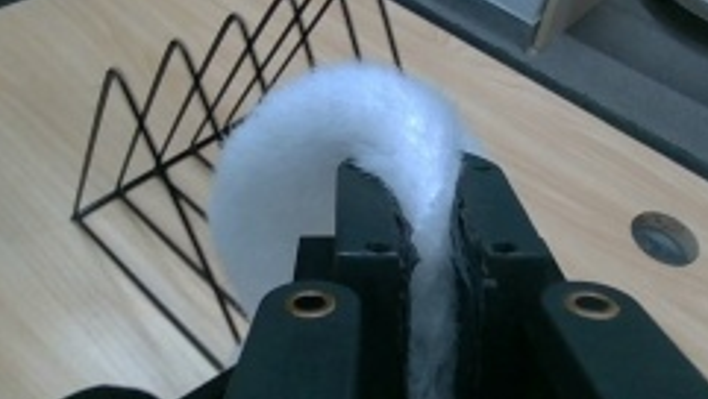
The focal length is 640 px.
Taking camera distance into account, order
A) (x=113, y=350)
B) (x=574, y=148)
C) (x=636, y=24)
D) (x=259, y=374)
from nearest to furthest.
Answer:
(x=259, y=374) < (x=113, y=350) < (x=574, y=148) < (x=636, y=24)

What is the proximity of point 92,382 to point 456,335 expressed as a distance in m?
0.315

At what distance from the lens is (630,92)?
5.056ft

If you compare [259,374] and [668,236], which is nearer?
[259,374]

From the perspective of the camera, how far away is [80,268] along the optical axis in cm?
39.8

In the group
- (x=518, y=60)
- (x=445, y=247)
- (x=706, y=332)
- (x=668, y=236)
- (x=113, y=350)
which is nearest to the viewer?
(x=445, y=247)

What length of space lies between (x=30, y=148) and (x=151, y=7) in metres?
0.196

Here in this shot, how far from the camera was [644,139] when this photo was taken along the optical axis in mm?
1432

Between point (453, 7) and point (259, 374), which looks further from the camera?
point (453, 7)

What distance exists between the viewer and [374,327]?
81mm

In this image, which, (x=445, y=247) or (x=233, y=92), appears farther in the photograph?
(x=233, y=92)

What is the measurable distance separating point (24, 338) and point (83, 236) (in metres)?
0.075

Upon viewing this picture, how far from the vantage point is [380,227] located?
86 mm

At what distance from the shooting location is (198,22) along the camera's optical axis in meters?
0.580

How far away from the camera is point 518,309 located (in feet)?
0.256

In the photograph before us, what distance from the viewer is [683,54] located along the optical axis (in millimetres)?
1673

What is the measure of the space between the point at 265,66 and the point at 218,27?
0.251 feet

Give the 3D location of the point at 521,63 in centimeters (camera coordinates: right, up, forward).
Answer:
(42.0, 34.3, 158.1)

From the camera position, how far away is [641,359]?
6.1 centimetres

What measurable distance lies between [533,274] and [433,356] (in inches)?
0.86

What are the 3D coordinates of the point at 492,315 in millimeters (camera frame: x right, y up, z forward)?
(17, -14, 78)

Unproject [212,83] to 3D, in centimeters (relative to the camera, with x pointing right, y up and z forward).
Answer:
(-11.6, 9.6, 52.5)

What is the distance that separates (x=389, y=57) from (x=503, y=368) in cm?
51.6
